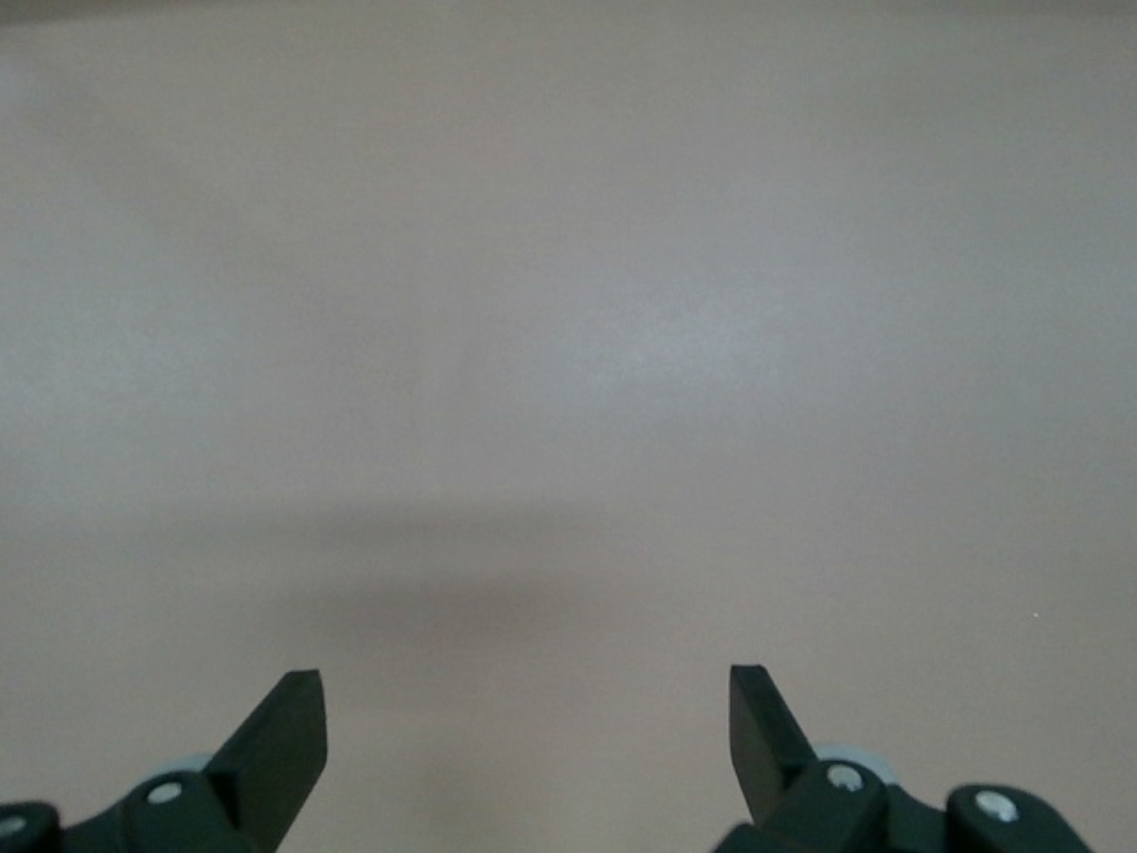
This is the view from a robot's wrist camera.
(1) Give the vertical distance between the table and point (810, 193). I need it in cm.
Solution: 0.0
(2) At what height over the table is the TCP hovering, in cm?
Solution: 48.0
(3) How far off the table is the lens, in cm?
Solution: 63.9
